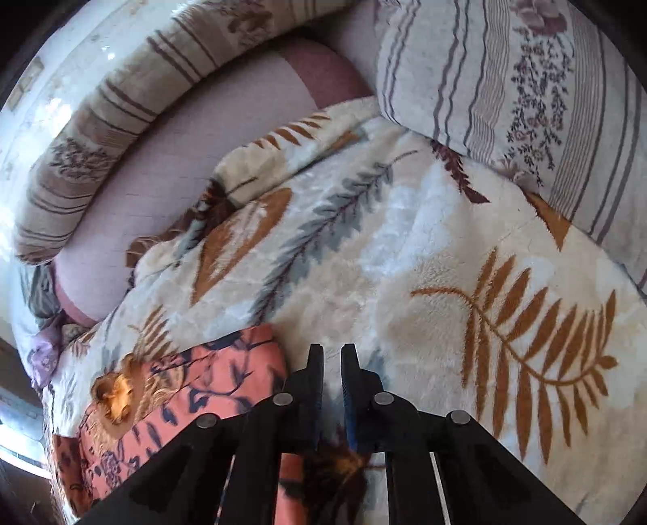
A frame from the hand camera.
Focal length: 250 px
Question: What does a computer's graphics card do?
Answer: It processes and produces the images shown on the screen.

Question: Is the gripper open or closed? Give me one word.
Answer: Open

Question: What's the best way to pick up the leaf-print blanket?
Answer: Pinch a raised fold and lift gently.

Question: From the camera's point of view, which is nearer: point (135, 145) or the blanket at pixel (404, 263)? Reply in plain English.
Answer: Between point (135, 145) and the blanket at pixel (404, 263), the one closer to the camera is the blanket at pixel (404, 263).

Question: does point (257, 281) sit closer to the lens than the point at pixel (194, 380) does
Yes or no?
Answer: No.

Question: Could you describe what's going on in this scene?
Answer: A cream blanket printed with brown and grey leaves lies rumpled beside striped, floral cushions or pillows. A coral-coloured patterned cloth rests at the lower left. Two dark gripper jaws reach in from the bottom of the view.

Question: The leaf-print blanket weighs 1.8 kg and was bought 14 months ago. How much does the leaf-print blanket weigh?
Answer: The leaf-print blanket weighs 1.8 kg.

